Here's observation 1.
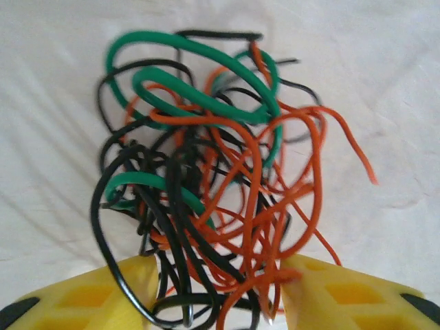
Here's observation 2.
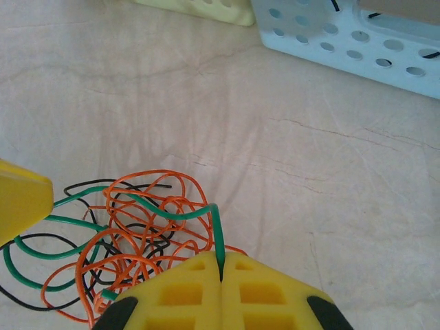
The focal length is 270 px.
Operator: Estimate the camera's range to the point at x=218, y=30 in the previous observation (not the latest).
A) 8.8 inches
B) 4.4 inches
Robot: B) 4.4 inches
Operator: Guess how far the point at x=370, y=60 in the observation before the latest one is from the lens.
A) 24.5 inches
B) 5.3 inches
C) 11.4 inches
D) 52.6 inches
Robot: B) 5.3 inches
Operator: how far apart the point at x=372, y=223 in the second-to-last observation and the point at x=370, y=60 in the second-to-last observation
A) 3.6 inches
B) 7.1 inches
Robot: A) 3.6 inches
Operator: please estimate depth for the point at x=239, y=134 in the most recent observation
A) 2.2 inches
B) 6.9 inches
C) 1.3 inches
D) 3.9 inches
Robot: B) 6.9 inches
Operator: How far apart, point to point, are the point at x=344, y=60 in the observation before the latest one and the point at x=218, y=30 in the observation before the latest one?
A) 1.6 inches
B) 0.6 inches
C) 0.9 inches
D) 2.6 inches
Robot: D) 2.6 inches
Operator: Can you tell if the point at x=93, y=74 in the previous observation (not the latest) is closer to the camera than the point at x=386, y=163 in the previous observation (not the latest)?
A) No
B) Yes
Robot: B) Yes
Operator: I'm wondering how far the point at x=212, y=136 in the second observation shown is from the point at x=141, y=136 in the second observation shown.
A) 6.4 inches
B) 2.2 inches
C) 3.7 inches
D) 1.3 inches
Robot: B) 2.2 inches
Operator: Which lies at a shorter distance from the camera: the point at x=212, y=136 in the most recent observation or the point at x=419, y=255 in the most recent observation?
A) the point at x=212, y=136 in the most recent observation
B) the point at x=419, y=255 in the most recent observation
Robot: B) the point at x=419, y=255 in the most recent observation
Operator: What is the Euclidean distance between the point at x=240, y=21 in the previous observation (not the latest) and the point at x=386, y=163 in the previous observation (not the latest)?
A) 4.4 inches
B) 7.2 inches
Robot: A) 4.4 inches
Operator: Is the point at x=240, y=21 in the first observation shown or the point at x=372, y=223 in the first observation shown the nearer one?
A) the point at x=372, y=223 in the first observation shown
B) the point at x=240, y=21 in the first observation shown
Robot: B) the point at x=240, y=21 in the first observation shown
